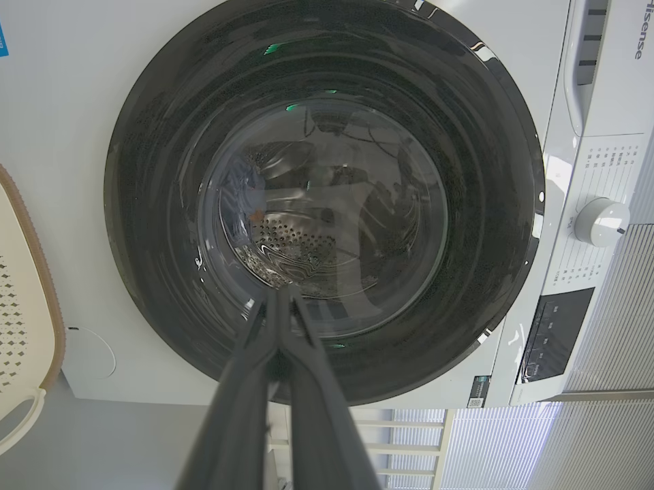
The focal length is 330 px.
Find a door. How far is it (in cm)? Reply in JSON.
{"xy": [159, 203], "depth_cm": 35.0}
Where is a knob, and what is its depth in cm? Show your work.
Location: (599, 220)
Endpoints: (592, 244), (609, 198)
Size in pixels = sqrt((609 - 592)^2 + (244 - 198)^2) = 49 px
True size ≈ 5.3 cm
Distance = focal length * true size / size in pixels = 330 * 5.3 / 49 = 35.7 cm
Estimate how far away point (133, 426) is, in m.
0.733
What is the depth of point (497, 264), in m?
0.335
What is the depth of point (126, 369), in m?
0.494
